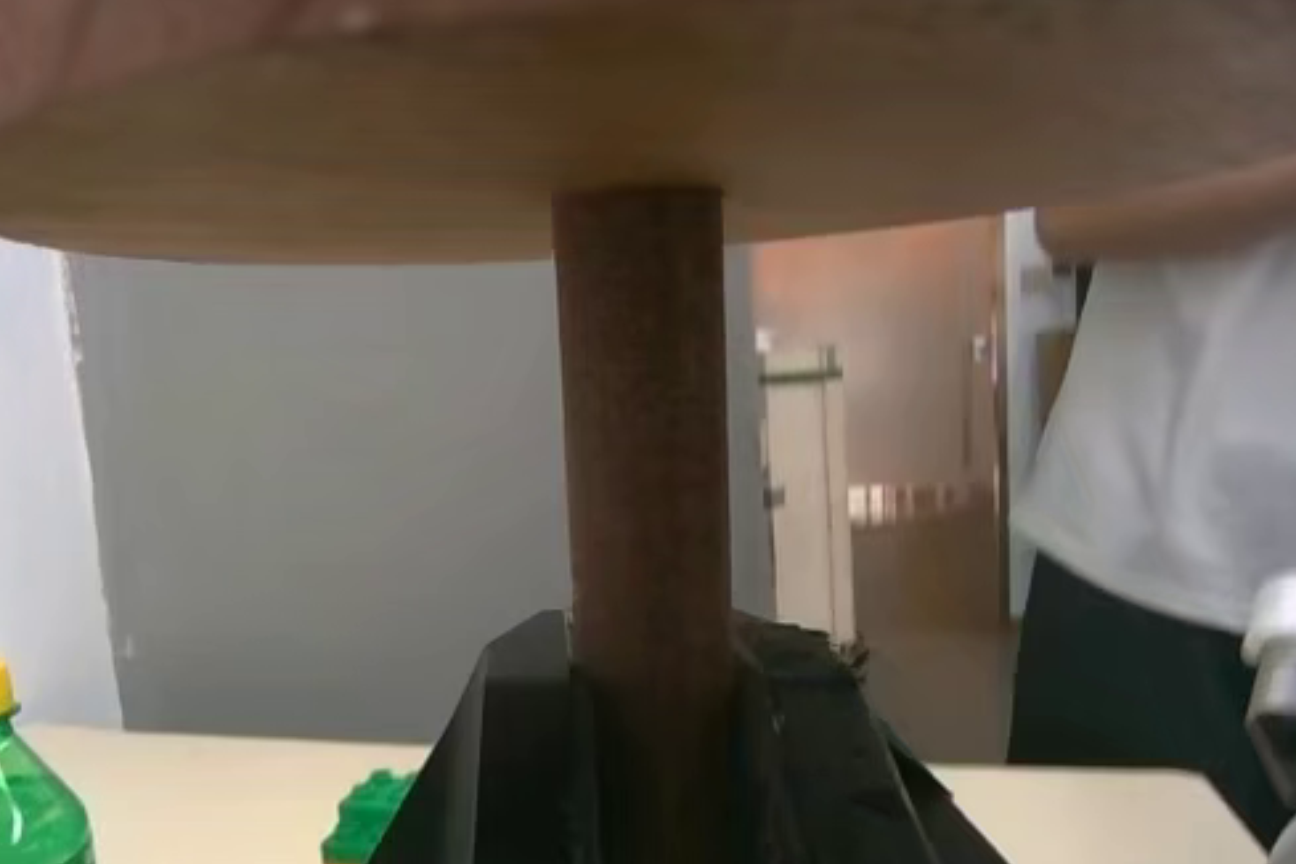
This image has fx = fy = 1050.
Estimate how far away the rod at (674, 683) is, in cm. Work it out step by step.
True size ≈ 1.0 cm
Opposite edges: (591, 687), (729, 682)
Apparent size = √((729 - 591)² + (687 - 682)²) = 138 px
Distance = focal length × true size / apparent size = 1050 × 1.0 / 138 = 7.6 cm
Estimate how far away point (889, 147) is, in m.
0.067
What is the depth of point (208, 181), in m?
0.067
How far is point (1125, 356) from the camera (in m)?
0.739
